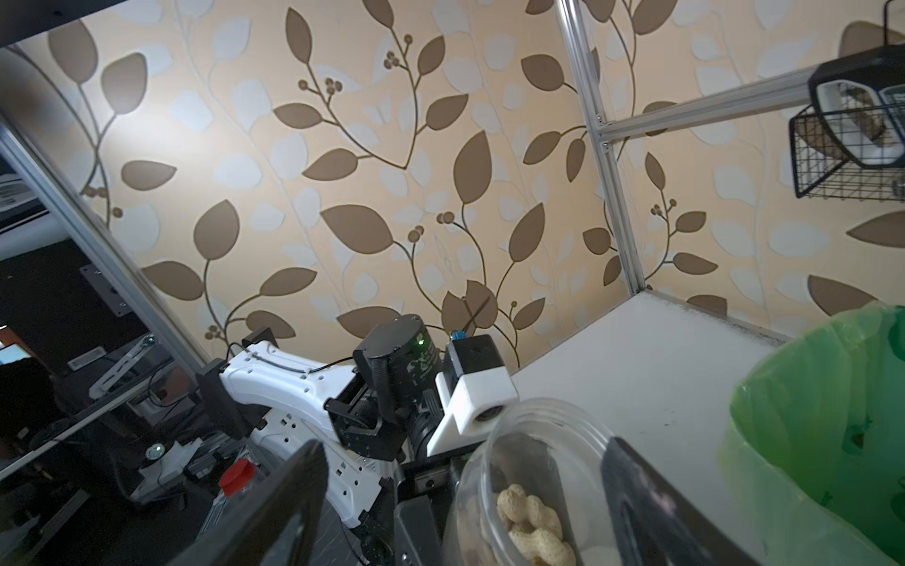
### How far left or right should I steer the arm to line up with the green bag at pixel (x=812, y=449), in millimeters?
right by 320

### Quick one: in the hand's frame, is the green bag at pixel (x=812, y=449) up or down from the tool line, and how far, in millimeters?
down by 173

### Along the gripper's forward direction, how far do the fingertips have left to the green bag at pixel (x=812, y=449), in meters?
0.133

